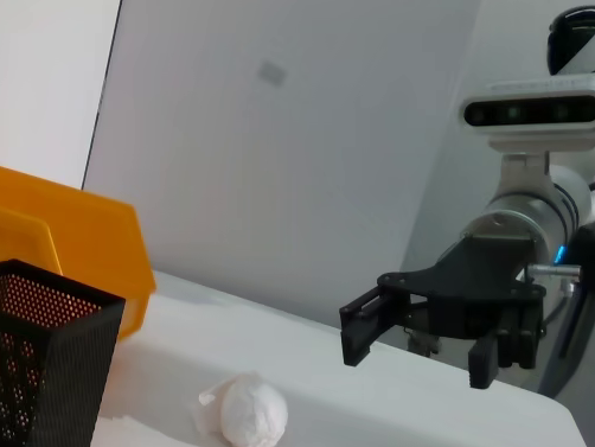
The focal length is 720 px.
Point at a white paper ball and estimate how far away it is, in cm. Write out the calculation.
Pixel: (253, 410)
Edge pixels: (224, 393), (279, 437)
Apparent size = sqrt((279 - 224)^2 + (437 - 393)^2) = 70 px
Real size: about 4.6 cm
Depth = focal length * real size / apparent size = 720 * 4.6 / 70 = 47.3 cm
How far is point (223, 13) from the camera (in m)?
0.85
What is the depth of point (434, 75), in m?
0.81
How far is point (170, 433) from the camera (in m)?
0.48
